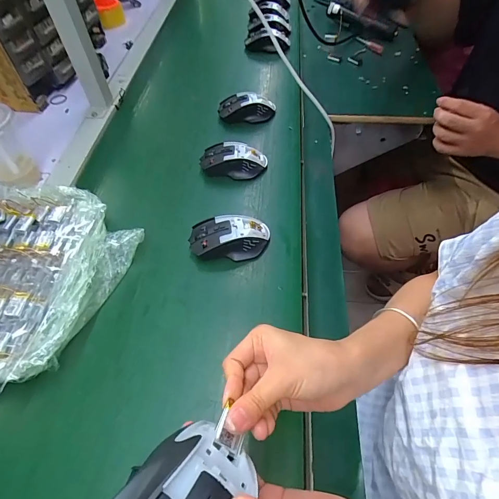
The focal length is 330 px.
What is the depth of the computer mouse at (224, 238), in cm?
48.6
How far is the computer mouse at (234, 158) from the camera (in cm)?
58.5
